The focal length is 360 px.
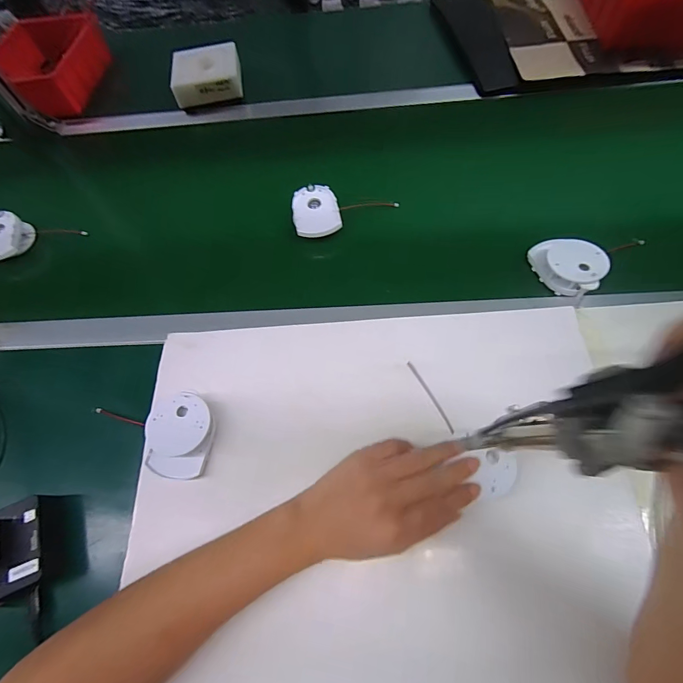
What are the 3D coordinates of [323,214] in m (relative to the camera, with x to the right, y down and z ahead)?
(-0.025, -0.173, 0.495)

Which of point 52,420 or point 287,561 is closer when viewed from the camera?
point 287,561

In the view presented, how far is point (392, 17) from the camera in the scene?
1.688 meters

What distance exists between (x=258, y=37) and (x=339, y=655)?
205.0 cm

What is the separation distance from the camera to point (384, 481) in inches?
11.89

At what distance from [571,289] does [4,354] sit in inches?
28.01

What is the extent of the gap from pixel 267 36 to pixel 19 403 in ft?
5.956

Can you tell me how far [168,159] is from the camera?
0.868 metres

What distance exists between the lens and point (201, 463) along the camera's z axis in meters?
0.371

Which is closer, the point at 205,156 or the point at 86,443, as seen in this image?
the point at 86,443

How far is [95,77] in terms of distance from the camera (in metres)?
0.718

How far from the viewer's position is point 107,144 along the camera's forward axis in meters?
0.797

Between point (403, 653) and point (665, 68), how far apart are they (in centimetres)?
86.5

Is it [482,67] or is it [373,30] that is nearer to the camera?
[482,67]

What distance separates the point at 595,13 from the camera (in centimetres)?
65.3

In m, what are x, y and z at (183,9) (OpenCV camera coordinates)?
(-0.678, -1.425, 1.563)

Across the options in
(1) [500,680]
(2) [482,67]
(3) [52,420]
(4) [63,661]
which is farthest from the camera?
(2) [482,67]

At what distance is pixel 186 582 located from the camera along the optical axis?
29.6 centimetres

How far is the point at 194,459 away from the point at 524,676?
0.343 meters

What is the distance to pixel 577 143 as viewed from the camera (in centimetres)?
63.1

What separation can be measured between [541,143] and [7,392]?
0.883 m

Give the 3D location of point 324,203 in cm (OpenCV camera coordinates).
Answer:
(-2.3, -19.0, 50.2)

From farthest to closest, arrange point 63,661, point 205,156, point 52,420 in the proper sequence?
point 205,156
point 52,420
point 63,661
